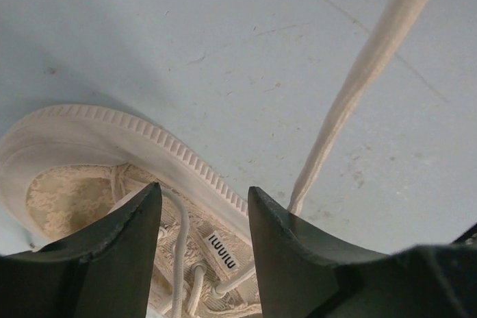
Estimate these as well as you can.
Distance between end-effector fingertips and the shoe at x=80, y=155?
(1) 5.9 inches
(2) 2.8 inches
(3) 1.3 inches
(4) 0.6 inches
2
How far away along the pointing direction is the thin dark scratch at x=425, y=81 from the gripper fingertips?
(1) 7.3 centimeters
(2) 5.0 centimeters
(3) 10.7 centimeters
1
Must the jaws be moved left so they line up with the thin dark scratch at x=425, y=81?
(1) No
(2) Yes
1
